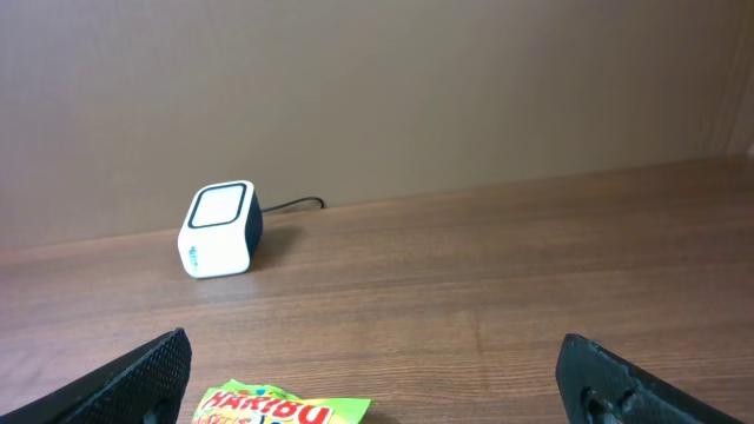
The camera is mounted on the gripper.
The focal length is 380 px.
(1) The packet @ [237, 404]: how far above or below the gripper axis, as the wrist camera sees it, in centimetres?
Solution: down by 16.6 cm
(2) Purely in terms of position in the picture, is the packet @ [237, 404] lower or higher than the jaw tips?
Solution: lower
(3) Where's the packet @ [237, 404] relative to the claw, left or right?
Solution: left
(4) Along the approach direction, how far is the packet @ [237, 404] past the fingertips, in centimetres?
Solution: 11.6 cm
